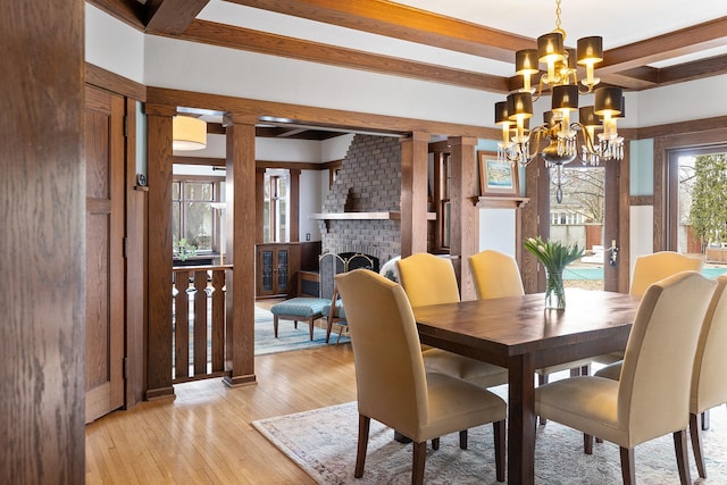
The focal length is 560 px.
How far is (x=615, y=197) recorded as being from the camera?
586 cm

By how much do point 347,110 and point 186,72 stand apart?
135 cm

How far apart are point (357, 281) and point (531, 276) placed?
393 cm

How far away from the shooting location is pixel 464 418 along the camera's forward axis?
2.45m

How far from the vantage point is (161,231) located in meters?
3.93

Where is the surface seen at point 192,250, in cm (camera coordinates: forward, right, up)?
(827, -254, -12)

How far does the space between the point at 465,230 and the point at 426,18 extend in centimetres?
236

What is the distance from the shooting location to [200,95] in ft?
13.2

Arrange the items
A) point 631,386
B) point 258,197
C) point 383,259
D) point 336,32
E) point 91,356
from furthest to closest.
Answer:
point 258,197, point 383,259, point 336,32, point 91,356, point 631,386

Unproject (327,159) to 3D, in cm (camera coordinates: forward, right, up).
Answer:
(921, -59, 137)

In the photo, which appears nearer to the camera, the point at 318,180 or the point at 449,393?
the point at 449,393

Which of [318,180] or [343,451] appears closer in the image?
[343,451]

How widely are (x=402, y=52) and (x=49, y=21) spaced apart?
4.04m

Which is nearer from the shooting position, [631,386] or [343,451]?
[631,386]

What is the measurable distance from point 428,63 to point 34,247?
14.8ft

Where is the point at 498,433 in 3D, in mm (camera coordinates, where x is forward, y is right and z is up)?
(2627, 635, -901)

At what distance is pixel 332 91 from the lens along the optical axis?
4648 millimetres

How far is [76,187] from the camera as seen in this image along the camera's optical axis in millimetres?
945

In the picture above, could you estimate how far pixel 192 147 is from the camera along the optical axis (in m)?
5.27

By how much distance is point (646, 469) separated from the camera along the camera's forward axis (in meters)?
2.81

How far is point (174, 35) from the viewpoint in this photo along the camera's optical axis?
3832mm

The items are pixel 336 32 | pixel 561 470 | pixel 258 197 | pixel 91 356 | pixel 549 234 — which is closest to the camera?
pixel 561 470

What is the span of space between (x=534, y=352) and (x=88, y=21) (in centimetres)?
303
